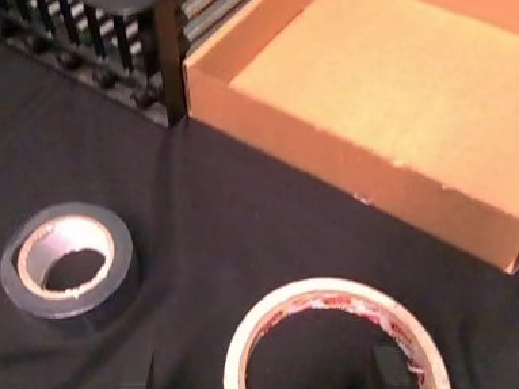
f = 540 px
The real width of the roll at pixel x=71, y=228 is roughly 57 mm.
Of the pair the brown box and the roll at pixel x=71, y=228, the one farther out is the brown box.
